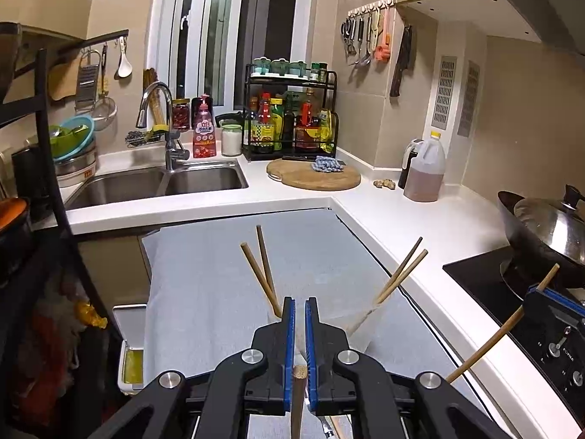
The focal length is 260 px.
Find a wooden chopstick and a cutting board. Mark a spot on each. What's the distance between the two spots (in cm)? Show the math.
Wooden chopstick: at (516, 316), depth ≈ 11.9 cm
Cutting board: at (294, 173), depth ≈ 90.4 cm
Difference across the image ≈ 31.8 cm
Depth difference = 90.4 - 11.9 = 78.5 cm
Total distance = √(difference across the image² + depth difference²) = √(31.8² + 78.5²) = 84.7 cm
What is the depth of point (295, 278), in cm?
54.0
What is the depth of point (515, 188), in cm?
68.8
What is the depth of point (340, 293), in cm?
51.5
